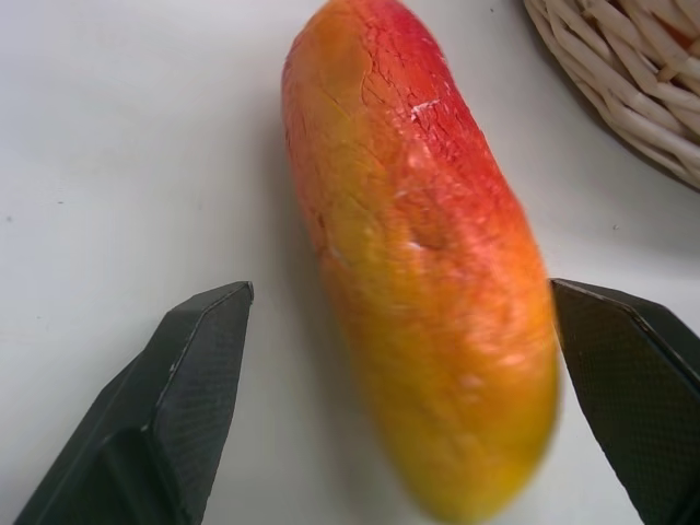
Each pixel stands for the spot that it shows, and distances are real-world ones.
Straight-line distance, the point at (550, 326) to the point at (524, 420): 1.8 cm.
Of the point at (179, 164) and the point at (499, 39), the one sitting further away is the point at (499, 39).
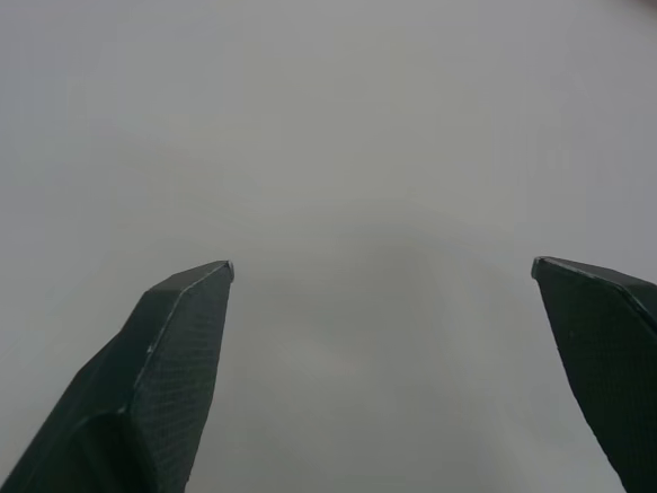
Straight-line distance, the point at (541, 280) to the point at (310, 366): 5.8 cm.
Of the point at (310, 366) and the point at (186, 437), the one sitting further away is the point at (310, 366).
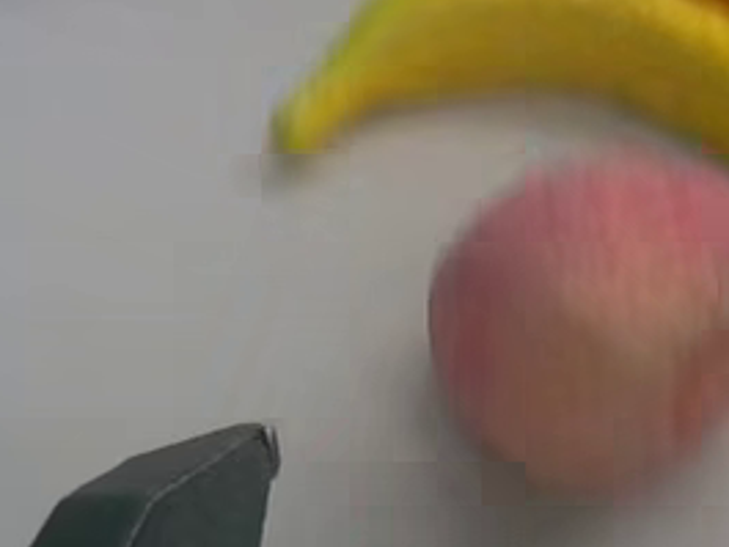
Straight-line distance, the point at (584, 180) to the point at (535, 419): 4.0 cm.
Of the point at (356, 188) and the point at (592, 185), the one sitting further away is the point at (356, 188).
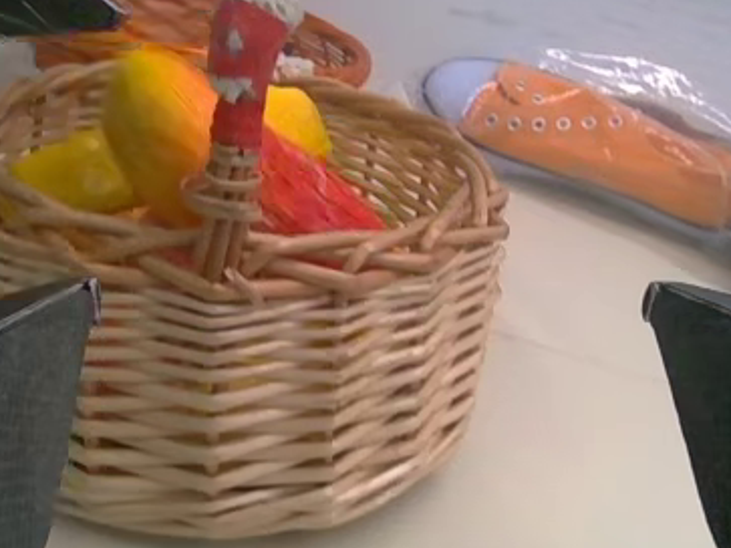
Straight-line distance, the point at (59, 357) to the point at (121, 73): 19.4 cm.
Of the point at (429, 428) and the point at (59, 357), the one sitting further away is the point at (429, 428).
